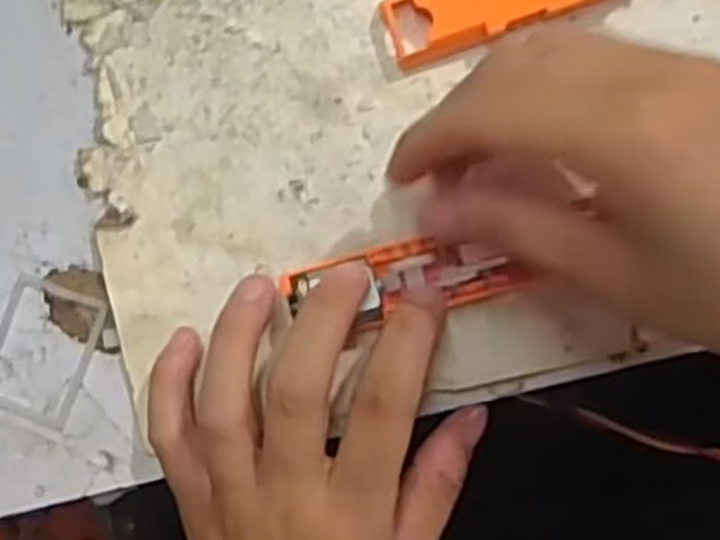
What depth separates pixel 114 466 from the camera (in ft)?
1.018

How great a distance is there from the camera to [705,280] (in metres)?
0.242

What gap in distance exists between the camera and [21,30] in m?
0.307

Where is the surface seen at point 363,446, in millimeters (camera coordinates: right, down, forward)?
(0, 50, 280)

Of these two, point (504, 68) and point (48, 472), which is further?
point (48, 472)

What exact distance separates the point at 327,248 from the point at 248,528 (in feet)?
0.302

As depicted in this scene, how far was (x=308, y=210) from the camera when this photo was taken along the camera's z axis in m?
0.315

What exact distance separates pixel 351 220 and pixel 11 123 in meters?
0.116

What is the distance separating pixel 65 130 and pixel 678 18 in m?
0.198

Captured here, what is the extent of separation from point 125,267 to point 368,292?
0.079 metres

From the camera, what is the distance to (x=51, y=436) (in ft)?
1.010

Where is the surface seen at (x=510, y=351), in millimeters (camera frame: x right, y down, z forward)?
(47, 26, 322)

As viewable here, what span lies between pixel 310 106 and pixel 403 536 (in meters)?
0.139

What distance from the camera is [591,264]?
257mm

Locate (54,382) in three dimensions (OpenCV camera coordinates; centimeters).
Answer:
(-10.1, 3.7, 30.8)

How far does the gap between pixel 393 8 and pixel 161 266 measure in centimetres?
10.9

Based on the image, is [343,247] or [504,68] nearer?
[504,68]

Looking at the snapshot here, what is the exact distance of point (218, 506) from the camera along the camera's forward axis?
0.290 m

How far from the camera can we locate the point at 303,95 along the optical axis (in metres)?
0.316

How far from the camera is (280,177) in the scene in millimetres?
314
